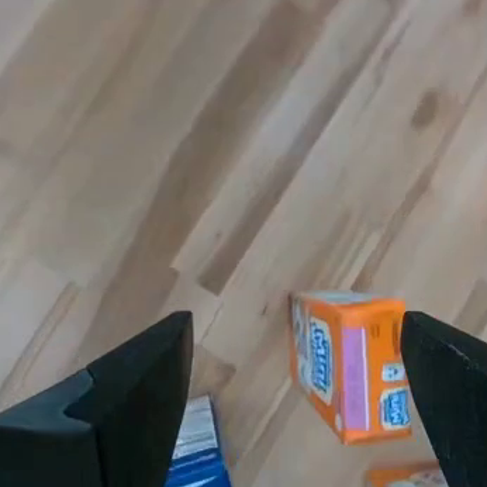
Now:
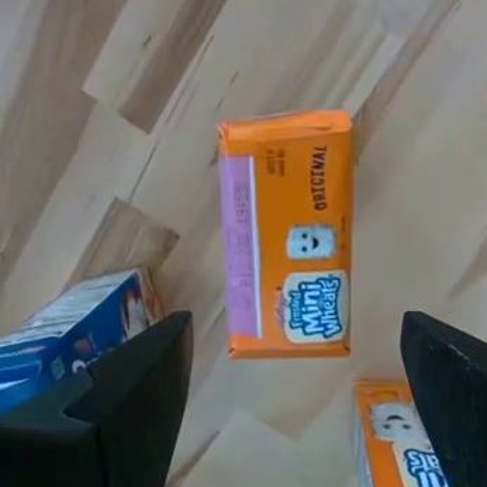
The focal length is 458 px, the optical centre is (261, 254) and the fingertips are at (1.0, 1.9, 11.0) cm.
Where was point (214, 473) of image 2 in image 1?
out of view
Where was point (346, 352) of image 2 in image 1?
[408, 435]
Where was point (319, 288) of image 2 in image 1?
[398, 397]
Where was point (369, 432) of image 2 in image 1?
out of view
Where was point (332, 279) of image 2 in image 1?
[404, 391]
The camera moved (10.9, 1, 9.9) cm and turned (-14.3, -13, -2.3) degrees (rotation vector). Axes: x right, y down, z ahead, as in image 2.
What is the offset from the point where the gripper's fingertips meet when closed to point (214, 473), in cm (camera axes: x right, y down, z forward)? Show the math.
In image 1: out of view, so can't triangulate
Estimated depth ≈ 30.7 cm
Right of the camera = (x - centre x) * depth / focal length = (214 - 261) * 30.7 / 458 = -3.2 cm
Down from the camera = (y - centre y) * depth / focal length = (473 - 254) * 30.7 / 458 = 14.7 cm
Offset = (right, down, depth) - fingertips = (-3.2, 14.7, 30.7) - (1.0, 1.9, 11.0) = (-4.2, 12.8, 19.7) cm
Between the fingers? no
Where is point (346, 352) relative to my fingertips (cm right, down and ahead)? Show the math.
In image 1: (408, 435)
Lens distortion: small
Corrected for the turn = (408, 435) rotated by (14.3, 13, 2.3) degrees = (513, 331)
Shift in x = 513 - 346 = 167 px
Pixels from centre = 513 - 261 = 252 px
Depth = (focal length * move right - pixels from centre * move ahead) / shift = (458 * 10.9 - 252 * 9.9) / 167 = (4992.2 - 2494.8) / 167 = 2497.4 / 167 = 15.0 cm
Right of the camera = (x - centre x) * depth / focal length = (346 - 261) * 15.0 / 458 = 2.8 cm
Down from the camera = (y - centre y) * depth / focal length = (352 - 254) * 15.0 / 458 = 3.2 cm
Offset = (right, down, depth) - fingertips = (2.8, 3.2, 15.0) - (1.0, 1.9, 11.0) = (1.8, 1.3, 4.0) cm
Between the fingers? no
